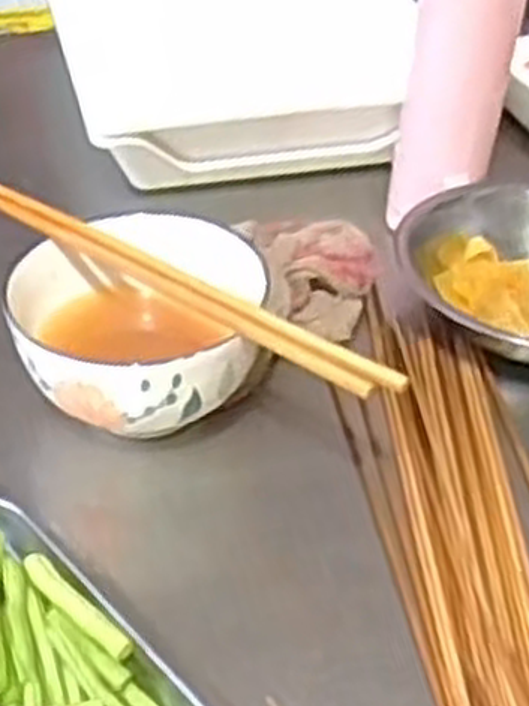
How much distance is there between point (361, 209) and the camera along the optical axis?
776 millimetres

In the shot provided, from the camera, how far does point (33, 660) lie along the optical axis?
0.447 m

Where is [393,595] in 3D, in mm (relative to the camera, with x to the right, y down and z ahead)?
(59, 111, 502)

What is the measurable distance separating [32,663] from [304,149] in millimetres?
420

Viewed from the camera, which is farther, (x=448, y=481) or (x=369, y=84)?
(x=369, y=84)

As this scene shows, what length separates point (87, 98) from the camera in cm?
74.5

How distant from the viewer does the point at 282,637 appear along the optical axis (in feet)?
1.580

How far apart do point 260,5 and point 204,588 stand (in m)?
0.488

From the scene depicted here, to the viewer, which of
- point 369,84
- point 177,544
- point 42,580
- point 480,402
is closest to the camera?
point 42,580

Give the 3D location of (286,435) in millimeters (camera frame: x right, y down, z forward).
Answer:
(12, 44, 589)

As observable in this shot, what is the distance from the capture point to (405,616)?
1.614 feet

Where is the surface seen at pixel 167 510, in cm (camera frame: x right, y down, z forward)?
(-4.9, 7.9, 55.0)

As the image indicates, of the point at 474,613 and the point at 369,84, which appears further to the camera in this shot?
the point at 369,84

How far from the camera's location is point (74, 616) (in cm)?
46.1

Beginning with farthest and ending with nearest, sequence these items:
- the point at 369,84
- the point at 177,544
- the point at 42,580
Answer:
the point at 369,84 → the point at 177,544 → the point at 42,580

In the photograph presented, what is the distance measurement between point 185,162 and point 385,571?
0.342 meters

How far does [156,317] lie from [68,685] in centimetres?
22.0

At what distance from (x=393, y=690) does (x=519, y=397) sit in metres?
0.225

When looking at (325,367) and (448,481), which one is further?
(448,481)

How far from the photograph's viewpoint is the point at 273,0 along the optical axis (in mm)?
844

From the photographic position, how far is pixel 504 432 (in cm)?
59.7

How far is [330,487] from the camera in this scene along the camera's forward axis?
1.837 ft

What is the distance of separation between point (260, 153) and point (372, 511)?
299mm
